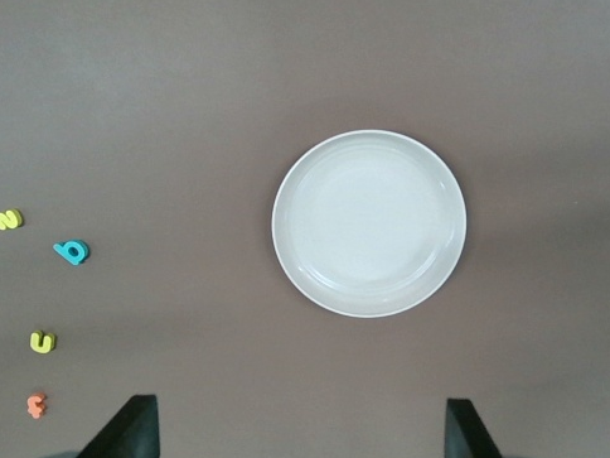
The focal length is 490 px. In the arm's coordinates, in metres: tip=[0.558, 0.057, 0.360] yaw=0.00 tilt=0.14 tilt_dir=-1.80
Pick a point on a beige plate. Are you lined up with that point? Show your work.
Beige plate: at (368, 223)
Spot straight below the gripper: (335, 203)
Error right in the picture ≈ 0.035 m
Error up in the picture ≈ -0.022 m
Picture right, in the arm's axes = (cos(yaw), sin(yaw)) = (cos(0.00), sin(0.00)) = (1.000, 0.000)
Picture up, in the arm's axes = (-sin(yaw), cos(yaw)) = (0.000, 1.000)
Move = error right × picture right + error up × picture up = 0.035 × (1.000, 0.000) + (-0.022) × (0.000, 1.000) = (0.035, -0.022) m
Goal = tip + move = (0.558, 0.057) + (0.035, -0.022) = (0.593, 0.035) m
Length of the move = √(0.035² + (-0.022)²) = 0.041 m
Lined up (within 0.02 m)? 0.041 ≥ 0.02, so no
